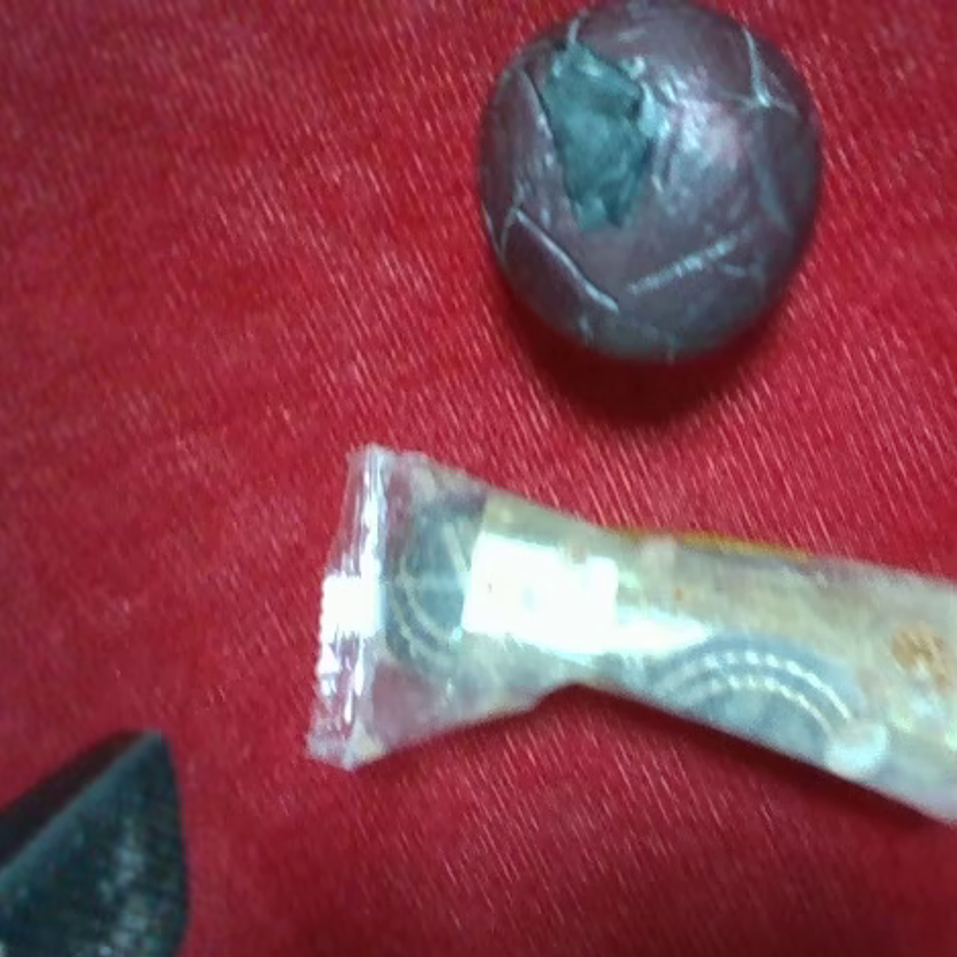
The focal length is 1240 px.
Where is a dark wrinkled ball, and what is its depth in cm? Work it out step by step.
Pixel: (647, 154)
Edges: (480, 180), (817, 180)
Span in pixels = 817 - 480 = 337 px
True span ~ 5.4 cm
Distance from the camera = focal length * true span / span in pixels = 1240 * 5.4 / 337 = 19.9 cm
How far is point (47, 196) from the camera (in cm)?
23.9
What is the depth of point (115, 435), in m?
0.249
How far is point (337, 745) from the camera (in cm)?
22.4
